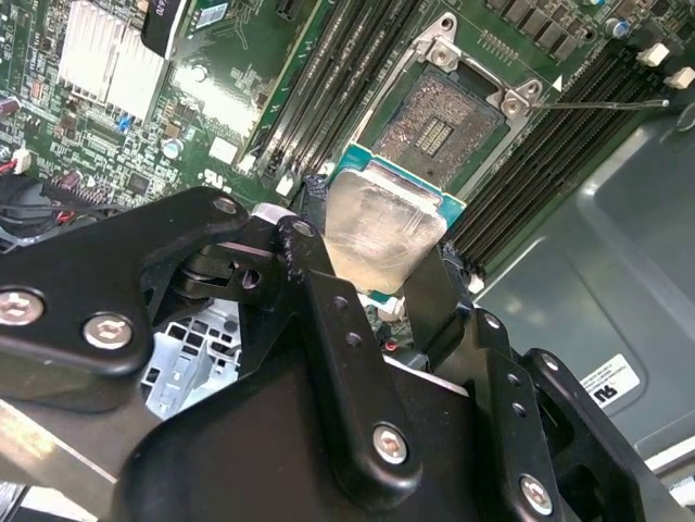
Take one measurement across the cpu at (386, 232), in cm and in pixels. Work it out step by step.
Real span ≈ 4.0 cm
Endpoints: (326, 198), (423, 253)
Apparent span = sqrt((423 - 326)^2 + (253 - 198)^2) = 112 px
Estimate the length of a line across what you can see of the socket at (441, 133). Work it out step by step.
Real span ≈ 4.8 cm
Endpoints: (400, 105), (471, 154)
Apparent span = sqrt((471 - 400)^2 + (154 - 105)^2) = 86 px
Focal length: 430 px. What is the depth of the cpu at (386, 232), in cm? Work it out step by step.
Distance = focal length * real span / apparent span = 430 * 4.0 / 112 = 15.4 cm
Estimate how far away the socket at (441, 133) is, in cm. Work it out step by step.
Distance = focal length * real span / apparent span = 430 * 4.8 / 86 = 24.0 cm
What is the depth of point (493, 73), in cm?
21.2
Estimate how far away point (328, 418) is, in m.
0.066
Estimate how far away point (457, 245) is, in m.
0.270
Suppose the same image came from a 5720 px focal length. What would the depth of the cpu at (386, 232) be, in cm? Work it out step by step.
Distance = focal length * real span / apparent span = 5720 * 4.0 / 112 = 204.3 cm
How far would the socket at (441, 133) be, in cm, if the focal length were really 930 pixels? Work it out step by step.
Distance = focal length * real span / apparent span = 930 * 4.8 / 86 = 51.9 cm
